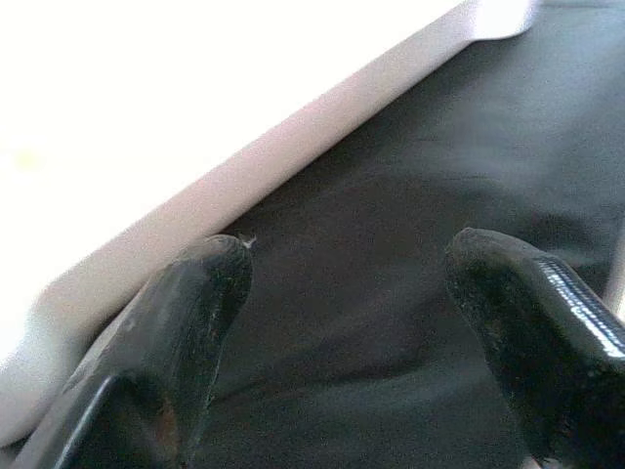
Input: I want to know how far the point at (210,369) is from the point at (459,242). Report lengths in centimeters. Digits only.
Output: 6.1
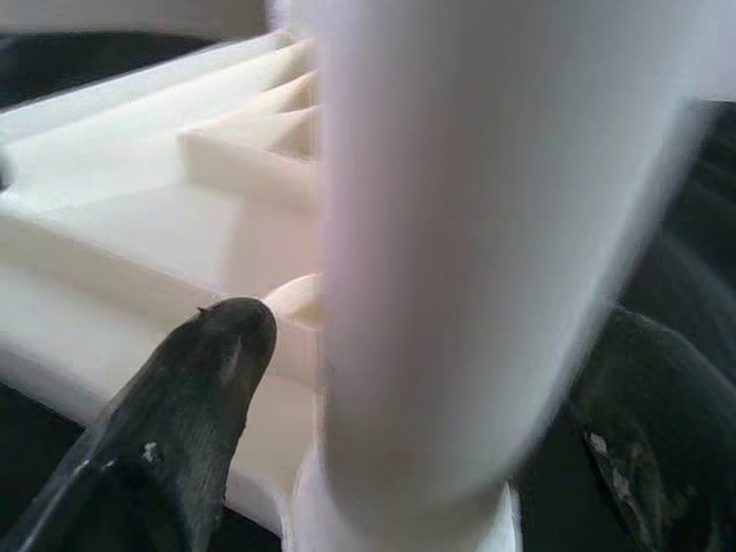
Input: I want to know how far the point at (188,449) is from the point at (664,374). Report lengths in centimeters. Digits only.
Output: 6.7
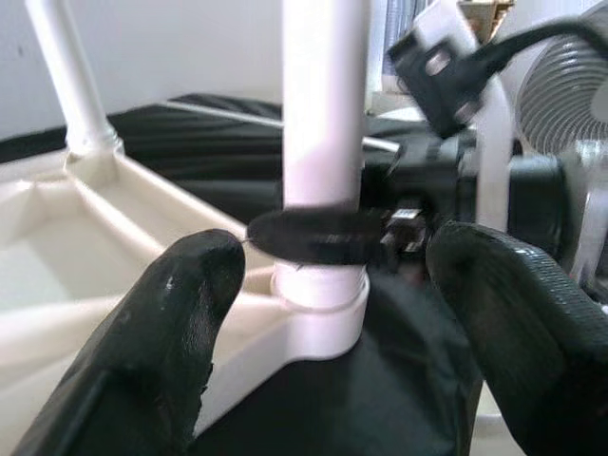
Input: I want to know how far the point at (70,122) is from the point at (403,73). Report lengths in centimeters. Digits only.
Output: 41.3
